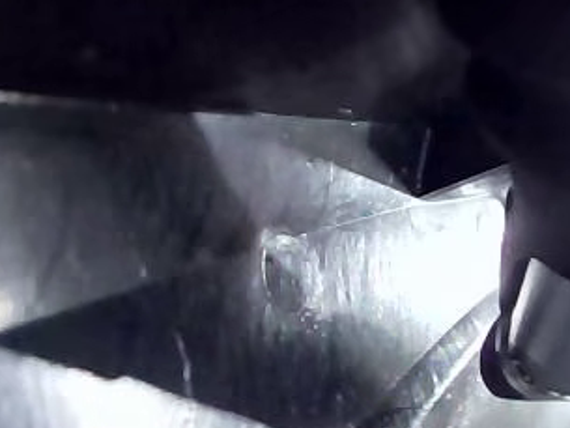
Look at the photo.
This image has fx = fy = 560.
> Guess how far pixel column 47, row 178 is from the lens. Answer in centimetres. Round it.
9
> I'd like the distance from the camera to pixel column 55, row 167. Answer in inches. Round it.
4
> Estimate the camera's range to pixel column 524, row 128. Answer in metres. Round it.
0.07
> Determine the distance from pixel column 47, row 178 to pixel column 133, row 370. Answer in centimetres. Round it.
3
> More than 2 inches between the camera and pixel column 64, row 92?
Yep.
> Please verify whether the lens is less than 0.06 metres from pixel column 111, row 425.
Nope.
